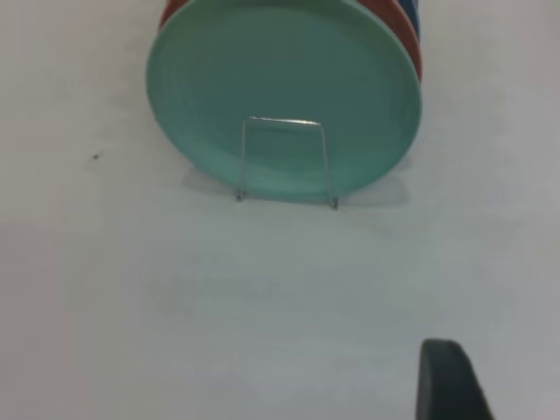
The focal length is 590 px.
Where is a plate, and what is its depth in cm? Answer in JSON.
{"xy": [321, 62], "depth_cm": 41.6}
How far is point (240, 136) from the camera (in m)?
0.479
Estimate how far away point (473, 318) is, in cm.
46.1
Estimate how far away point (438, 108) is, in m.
0.575
